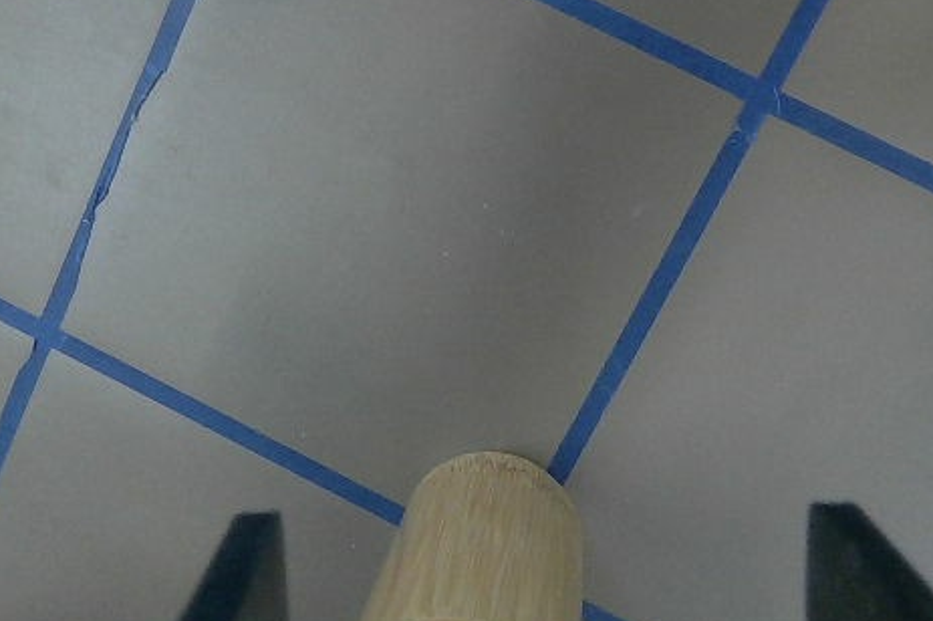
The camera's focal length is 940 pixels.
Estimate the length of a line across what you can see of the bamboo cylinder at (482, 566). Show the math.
Physical span ≈ 8.0 cm
Opposite edges: (383, 566), (581, 566)
Span in the image = 581 - 383 = 198 px
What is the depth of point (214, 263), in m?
0.424
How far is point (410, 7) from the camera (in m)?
0.396
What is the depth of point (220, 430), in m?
0.435
